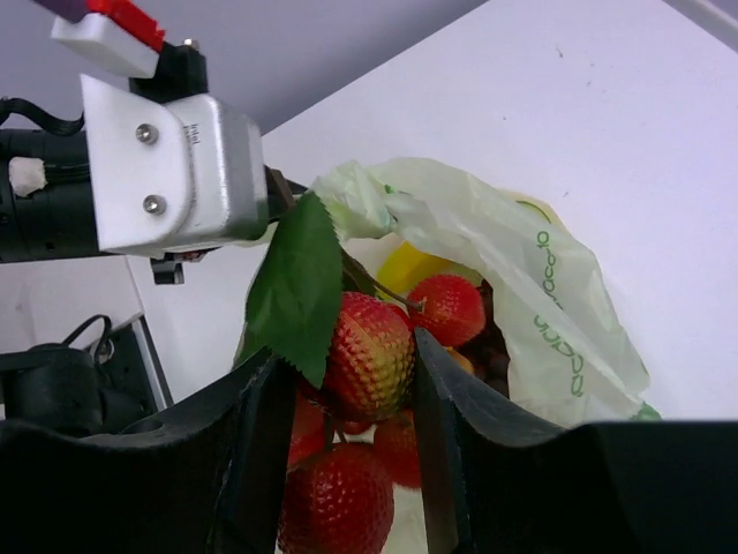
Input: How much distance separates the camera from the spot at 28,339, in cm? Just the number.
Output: 52.5
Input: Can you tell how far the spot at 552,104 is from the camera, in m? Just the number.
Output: 0.512
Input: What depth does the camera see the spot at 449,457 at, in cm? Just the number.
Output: 7.0
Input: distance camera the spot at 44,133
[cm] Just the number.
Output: 18.9
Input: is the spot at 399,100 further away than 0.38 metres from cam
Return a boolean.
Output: true
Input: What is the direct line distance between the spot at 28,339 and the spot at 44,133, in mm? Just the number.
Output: 446
